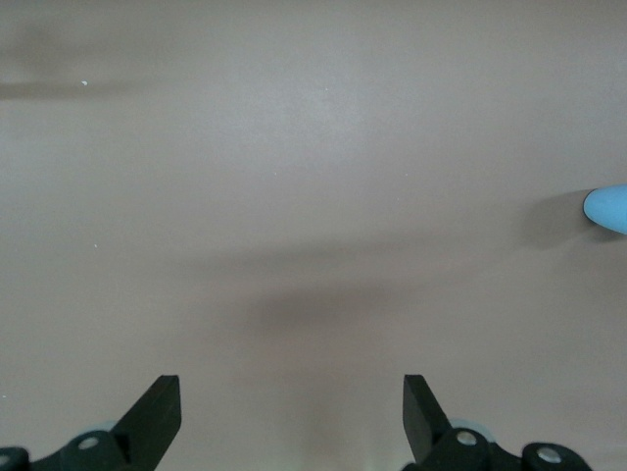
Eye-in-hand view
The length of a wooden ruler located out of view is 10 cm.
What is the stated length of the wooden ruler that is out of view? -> 10 cm
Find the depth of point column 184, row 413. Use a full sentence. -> In this image, the depth of point column 184, row 413 is roughly 0.672 m.
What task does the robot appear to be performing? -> The specific task is unclear, as the gripper is open over an empty area of the surface and is not holding anything.
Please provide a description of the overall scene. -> The image shows a largely empty, smooth greyish surface marked by several soft shadows. Two black gripper fingers extend into view from the bottom, and part of a smooth light-blue object is visible at the right edge.
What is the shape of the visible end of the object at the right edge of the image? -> Rounded, with a smooth curve
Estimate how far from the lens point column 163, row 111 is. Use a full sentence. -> From the viewpoint of this photo, point column 163, row 111 is 0.560 m away.
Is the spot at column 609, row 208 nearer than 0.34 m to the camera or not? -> no
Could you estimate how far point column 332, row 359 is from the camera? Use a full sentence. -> Along the camera's viewing axis, point column 332, row 359 is 0.651 m out.
